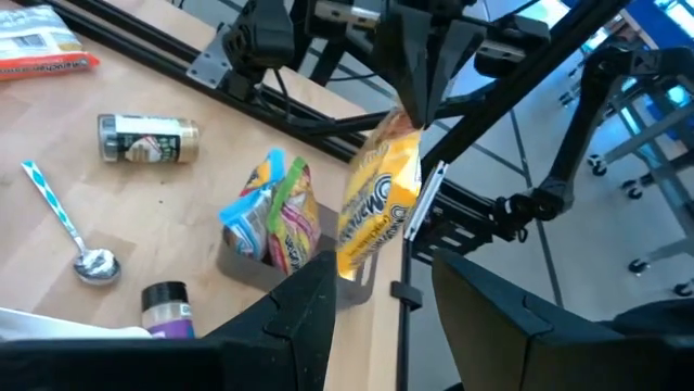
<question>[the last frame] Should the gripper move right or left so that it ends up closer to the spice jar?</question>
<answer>left</answer>
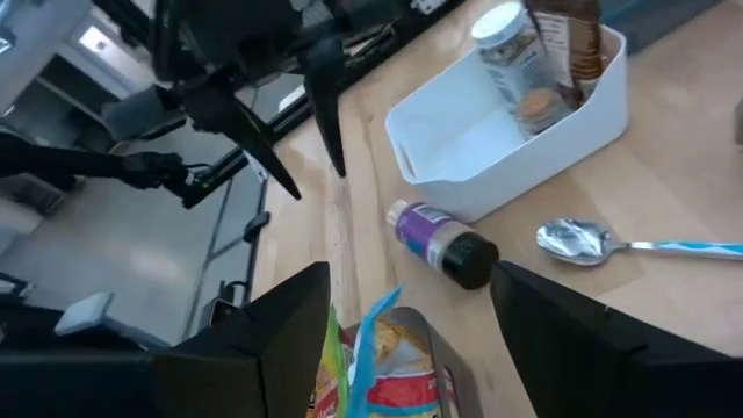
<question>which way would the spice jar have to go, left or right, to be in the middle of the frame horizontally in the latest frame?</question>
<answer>left</answer>
